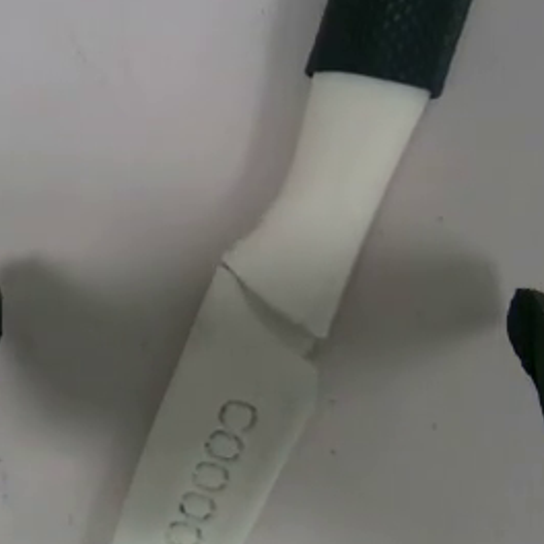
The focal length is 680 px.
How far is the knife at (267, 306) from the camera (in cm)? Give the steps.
True span ≈ 2.5 cm
Opposite edges: (211, 284), (328, 331)
Span in pixels = √((328 - 211)² + (331 - 284)²) = 126 px
Distance from the camera = focal length × true span / span in pixels = 680 × 2.5 / 126 = 13.5 cm
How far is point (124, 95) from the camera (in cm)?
13.3
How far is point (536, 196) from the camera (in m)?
0.139
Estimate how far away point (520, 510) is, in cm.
15.2
